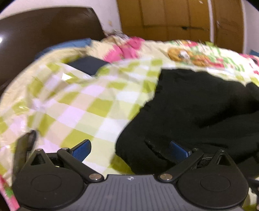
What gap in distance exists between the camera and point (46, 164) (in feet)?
0.197

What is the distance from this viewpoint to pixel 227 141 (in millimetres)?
158

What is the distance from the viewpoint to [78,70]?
430 mm

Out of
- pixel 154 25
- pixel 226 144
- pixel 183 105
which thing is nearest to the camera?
pixel 226 144

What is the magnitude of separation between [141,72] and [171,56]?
1.130ft

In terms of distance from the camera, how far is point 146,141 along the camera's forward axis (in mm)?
177

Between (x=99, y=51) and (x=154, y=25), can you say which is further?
(x=154, y=25)

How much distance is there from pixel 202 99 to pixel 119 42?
1.068m

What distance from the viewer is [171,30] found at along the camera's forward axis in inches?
65.79

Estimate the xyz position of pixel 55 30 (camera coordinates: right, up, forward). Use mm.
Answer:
(-526, 572, 569)

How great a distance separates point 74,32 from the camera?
0.739m

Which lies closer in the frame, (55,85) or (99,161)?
(99,161)

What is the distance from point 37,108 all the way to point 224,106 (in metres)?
0.482

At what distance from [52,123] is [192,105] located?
317 mm

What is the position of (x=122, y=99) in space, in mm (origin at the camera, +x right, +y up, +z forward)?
(-19, 33, 303)

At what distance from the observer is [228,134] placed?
173mm

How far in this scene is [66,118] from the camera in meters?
0.255

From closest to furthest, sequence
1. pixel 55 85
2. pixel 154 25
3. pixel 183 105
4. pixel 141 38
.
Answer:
pixel 183 105
pixel 55 85
pixel 154 25
pixel 141 38

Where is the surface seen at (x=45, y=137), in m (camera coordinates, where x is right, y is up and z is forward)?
(-0.191, -0.055, 0.218)

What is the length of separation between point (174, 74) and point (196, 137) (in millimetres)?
211

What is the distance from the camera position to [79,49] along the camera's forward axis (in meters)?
0.527

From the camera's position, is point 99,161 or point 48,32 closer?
point 99,161

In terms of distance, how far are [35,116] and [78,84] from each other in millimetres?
177
